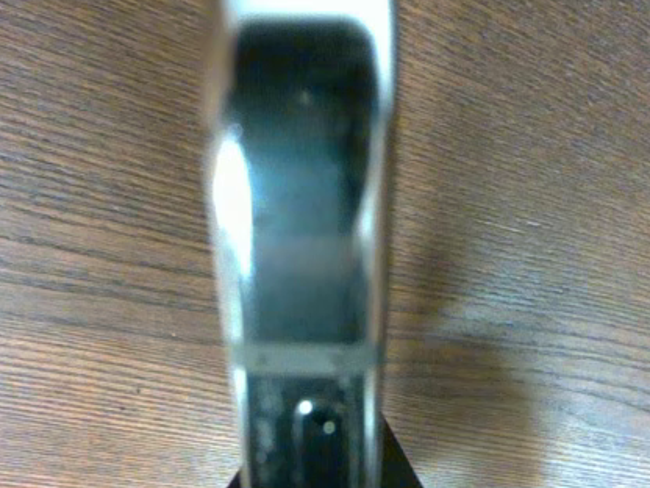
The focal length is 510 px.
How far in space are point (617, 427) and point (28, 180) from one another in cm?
22.5

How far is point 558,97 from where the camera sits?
0.15 m

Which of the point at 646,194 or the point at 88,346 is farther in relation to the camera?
the point at 646,194

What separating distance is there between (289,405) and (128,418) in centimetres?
11.4

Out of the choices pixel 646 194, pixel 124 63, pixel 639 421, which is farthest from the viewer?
pixel 639 421

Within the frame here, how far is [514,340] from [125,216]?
131 mm

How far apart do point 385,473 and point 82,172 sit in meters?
0.11

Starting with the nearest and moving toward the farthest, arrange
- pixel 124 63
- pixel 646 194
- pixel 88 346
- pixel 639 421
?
1. pixel 124 63
2. pixel 88 346
3. pixel 646 194
4. pixel 639 421

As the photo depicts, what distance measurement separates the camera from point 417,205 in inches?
5.96

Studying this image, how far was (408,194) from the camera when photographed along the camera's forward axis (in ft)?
0.49

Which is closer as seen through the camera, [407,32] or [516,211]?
[407,32]

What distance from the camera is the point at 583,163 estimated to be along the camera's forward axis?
0.16 metres

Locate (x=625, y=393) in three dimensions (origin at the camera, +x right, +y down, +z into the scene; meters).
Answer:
(0.119, 0.059, 0.196)

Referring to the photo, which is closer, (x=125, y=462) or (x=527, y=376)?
(x=125, y=462)

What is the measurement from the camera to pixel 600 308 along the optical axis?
179 mm

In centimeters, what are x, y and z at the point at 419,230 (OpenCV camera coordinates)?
(2.9, -0.4, 15.4)

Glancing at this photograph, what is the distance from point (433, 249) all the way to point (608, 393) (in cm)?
10.2

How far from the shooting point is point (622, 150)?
0.527 feet

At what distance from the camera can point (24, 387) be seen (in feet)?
0.48

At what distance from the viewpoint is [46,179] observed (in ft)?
0.42

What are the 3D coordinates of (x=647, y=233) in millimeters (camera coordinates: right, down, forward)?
(113, -4, 174)

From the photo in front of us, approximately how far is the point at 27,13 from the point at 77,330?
81mm

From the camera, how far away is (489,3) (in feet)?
0.45
